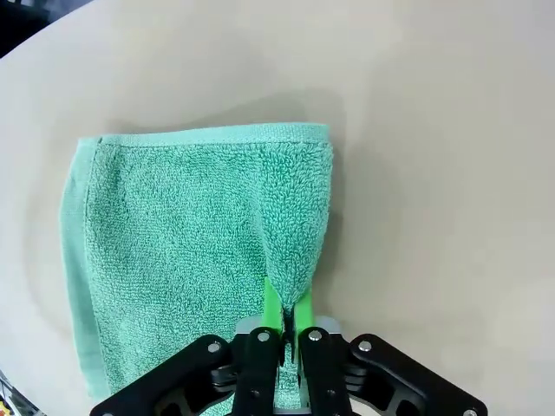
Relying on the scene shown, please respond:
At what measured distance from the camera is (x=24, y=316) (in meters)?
0.296

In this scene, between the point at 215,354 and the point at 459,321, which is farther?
the point at 459,321

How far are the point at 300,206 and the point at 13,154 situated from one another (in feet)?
0.938

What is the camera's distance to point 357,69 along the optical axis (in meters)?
0.131

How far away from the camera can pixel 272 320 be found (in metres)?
0.114

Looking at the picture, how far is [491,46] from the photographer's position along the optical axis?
0.108 metres

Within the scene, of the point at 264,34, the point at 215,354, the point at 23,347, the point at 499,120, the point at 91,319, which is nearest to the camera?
the point at 215,354

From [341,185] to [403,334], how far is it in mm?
91

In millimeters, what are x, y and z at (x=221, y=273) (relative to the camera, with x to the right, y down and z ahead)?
(-28, 28, 149)

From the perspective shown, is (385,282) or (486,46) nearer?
(486,46)

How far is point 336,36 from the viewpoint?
129 millimetres

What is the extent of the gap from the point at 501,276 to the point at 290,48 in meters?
0.158

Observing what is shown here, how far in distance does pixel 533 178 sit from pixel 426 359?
0.117m

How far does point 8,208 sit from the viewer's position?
24.4 cm

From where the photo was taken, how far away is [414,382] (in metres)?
0.079

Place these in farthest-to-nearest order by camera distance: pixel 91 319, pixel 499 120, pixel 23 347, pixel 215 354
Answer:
pixel 23 347 → pixel 91 319 → pixel 499 120 → pixel 215 354

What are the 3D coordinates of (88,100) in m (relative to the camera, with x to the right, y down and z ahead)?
(-0.130, -0.078, 0.177)

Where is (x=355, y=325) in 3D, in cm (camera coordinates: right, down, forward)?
(4.3, 6.2, 16.4)

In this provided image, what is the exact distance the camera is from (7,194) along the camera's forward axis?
0.783ft

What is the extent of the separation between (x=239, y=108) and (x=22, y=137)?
220mm

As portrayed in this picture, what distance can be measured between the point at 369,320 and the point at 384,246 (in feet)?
0.145

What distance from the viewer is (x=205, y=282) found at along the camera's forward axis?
0.151 metres
